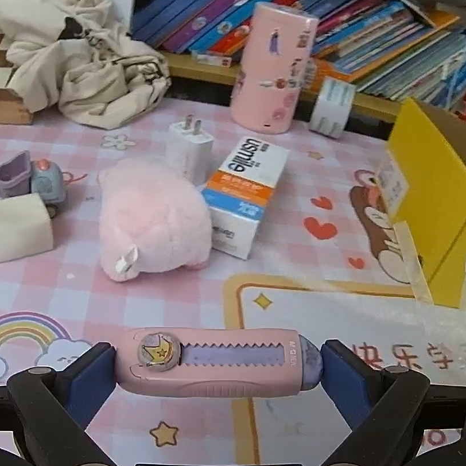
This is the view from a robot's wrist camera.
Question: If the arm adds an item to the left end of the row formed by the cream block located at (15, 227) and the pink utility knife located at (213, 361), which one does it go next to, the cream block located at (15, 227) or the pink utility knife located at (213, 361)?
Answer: The cream block.

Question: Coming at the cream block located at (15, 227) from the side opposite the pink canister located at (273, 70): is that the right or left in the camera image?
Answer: Left.

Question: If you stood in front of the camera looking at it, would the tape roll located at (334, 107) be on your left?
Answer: Yes.

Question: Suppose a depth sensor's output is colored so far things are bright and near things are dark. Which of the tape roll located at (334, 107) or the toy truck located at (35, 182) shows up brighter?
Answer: The tape roll.

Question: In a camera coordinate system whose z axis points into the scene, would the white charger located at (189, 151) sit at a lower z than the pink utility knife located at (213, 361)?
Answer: No.

